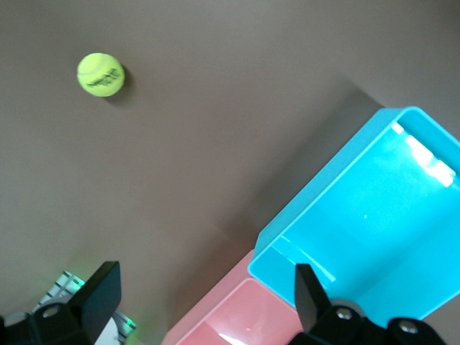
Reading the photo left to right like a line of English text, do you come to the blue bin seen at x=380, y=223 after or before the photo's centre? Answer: after
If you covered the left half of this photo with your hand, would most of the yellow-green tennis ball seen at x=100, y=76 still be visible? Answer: no
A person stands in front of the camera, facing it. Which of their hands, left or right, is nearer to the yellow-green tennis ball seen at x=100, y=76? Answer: right
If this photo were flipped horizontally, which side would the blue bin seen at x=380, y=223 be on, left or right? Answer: left
